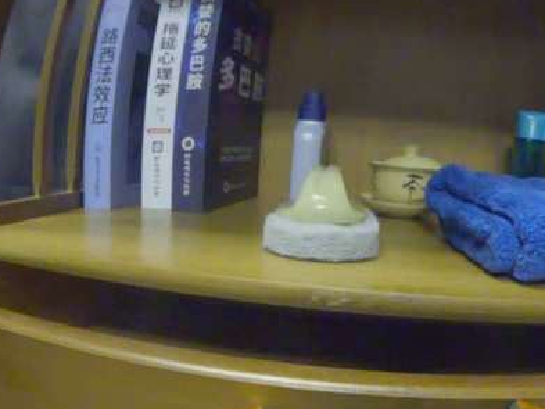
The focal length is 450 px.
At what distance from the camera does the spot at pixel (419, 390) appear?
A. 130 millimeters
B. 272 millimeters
A

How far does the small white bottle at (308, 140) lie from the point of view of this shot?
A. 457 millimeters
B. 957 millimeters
A

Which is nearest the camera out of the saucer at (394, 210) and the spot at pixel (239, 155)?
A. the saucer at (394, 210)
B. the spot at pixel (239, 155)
A

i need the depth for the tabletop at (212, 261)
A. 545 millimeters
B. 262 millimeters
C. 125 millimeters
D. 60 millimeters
B

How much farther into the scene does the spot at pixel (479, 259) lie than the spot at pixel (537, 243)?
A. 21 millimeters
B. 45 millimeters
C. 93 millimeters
B

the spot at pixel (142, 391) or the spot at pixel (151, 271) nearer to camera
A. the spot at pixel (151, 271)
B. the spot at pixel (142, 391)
B

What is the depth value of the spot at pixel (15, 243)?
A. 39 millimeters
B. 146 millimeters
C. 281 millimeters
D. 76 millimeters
C

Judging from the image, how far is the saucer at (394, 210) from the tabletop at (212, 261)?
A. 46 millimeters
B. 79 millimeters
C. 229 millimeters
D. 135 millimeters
C

